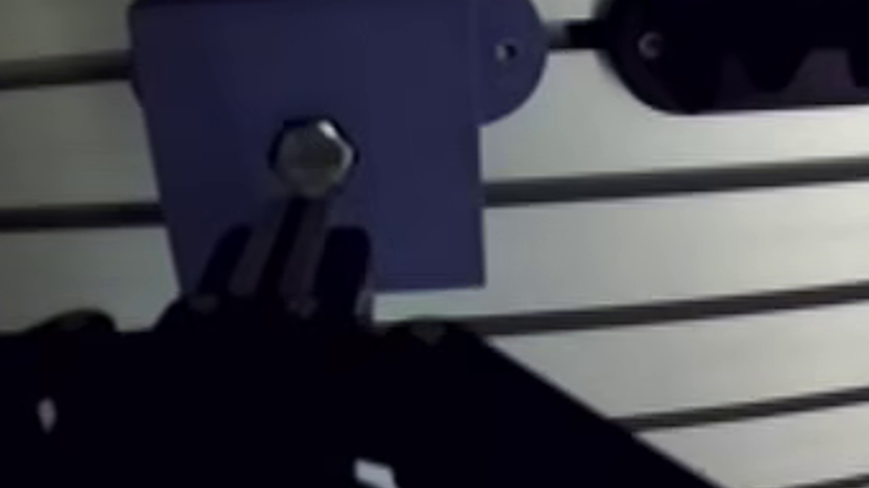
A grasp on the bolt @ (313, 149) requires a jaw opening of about 17 mm.
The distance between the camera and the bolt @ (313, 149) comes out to 214 mm.
